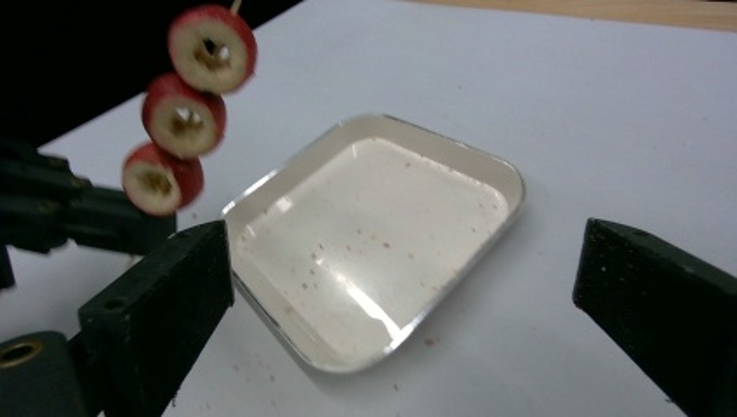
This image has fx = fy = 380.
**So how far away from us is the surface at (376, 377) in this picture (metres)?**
0.170 m

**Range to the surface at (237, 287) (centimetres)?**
22.6 cm

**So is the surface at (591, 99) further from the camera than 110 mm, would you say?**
Yes

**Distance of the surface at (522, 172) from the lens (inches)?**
9.1 in

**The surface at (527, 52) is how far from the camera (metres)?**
0.320 m

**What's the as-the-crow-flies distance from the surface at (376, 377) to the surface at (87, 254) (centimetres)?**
24.8 cm

